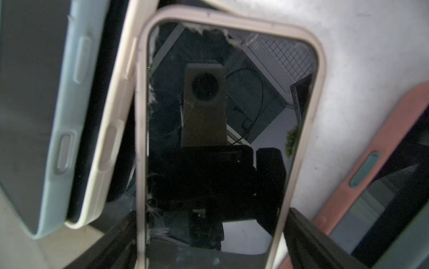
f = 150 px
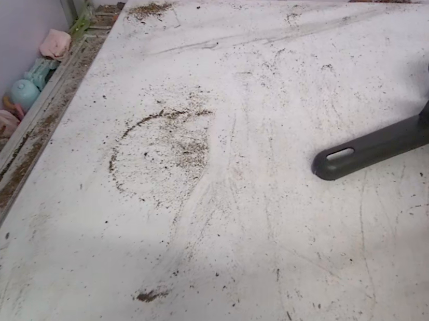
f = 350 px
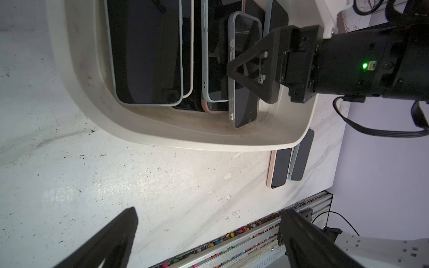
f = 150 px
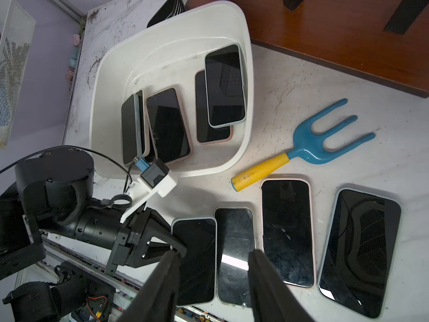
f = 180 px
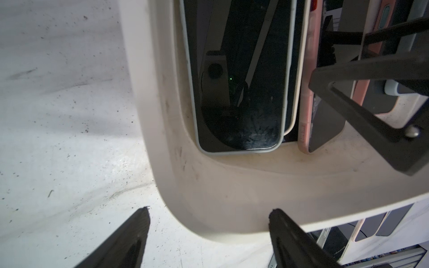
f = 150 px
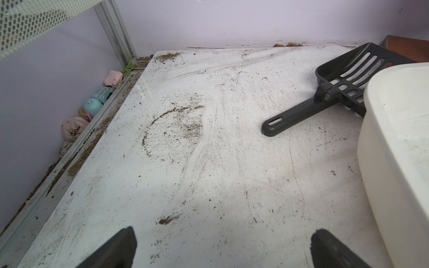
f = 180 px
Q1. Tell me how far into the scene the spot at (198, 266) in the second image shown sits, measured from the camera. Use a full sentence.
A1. The distance between the lens and the spot at (198, 266) in the second image shown is 23.0 cm.

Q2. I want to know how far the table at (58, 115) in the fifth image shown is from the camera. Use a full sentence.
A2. The range from the camera to the table at (58, 115) in the fifth image shown is 11.3 cm.

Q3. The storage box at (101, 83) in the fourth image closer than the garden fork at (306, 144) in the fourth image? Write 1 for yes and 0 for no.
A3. 0

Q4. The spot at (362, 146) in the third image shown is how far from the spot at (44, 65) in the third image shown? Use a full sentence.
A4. The direct distance between the spot at (44, 65) in the third image shown and the spot at (362, 146) in the third image shown works out to 90.2 cm.

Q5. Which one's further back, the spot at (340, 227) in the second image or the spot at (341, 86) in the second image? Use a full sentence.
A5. Of the spot at (340, 227) in the second image and the spot at (341, 86) in the second image, the more distant from the viewpoint is the spot at (341, 86) in the second image.

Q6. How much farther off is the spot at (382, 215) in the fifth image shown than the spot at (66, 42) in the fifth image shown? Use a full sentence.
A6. The spot at (382, 215) in the fifth image shown is farther from the camera than the spot at (66, 42) in the fifth image shown by 19.4 cm.

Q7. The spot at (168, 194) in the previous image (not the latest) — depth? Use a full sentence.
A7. Looking through the camera, the spot at (168, 194) in the previous image (not the latest) is about 6.8 cm away.

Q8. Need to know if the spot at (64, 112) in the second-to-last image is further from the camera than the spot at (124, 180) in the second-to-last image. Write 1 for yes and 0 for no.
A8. 0

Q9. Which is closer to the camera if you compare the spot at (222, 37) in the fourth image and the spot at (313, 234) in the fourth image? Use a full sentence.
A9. Measured from the camera, the closer of the spot at (222, 37) in the fourth image and the spot at (313, 234) in the fourth image is the spot at (313, 234) in the fourth image.

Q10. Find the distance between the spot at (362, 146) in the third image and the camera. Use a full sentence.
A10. The spot at (362, 146) in the third image sits 60.3 cm from the camera.

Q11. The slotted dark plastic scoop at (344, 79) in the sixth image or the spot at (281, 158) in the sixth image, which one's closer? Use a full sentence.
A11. Out of the spot at (281, 158) in the sixth image and the slotted dark plastic scoop at (344, 79) in the sixth image, closest to the camera is the spot at (281, 158) in the sixth image.

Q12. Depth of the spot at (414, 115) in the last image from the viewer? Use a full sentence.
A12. The distance from the camera to the spot at (414, 115) in the last image comes out to 19.4 cm.

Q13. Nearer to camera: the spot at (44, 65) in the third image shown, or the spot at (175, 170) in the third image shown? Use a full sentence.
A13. Of the spot at (44, 65) in the third image shown and the spot at (175, 170) in the third image shown, the lower depth value goes to the spot at (44, 65) in the third image shown.

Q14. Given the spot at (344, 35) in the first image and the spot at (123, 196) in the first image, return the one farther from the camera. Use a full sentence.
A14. Between the spot at (344, 35) in the first image and the spot at (123, 196) in the first image, the object deeper in the scene is the spot at (123, 196) in the first image.

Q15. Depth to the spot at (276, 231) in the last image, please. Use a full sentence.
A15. The distance from the camera to the spot at (276, 231) in the last image comes out to 16.3 cm.

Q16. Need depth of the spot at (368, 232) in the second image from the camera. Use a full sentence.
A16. The photo places the spot at (368, 232) in the second image at a depth of 24.1 cm.

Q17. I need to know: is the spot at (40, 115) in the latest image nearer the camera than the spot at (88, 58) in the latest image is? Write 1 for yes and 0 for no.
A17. 1

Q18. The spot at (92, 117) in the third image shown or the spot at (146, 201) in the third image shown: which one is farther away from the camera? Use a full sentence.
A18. Checking the spot at (92, 117) in the third image shown against the spot at (146, 201) in the third image shown, the farther from the camera turns out to be the spot at (146, 201) in the third image shown.

